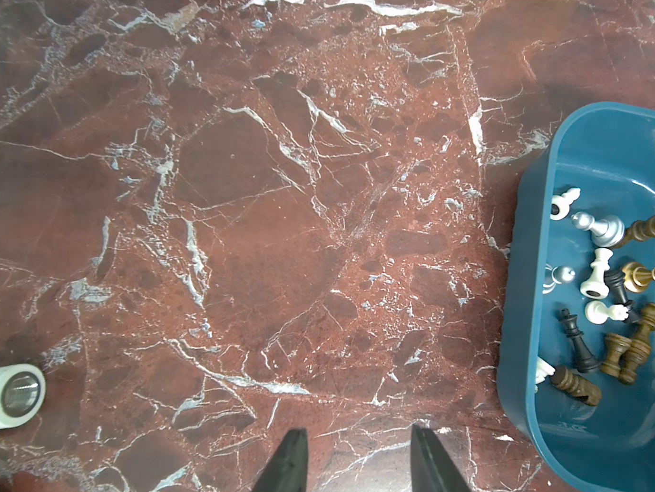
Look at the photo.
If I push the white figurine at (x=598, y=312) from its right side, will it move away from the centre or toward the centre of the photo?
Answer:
toward the centre
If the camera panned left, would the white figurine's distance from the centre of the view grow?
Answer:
yes
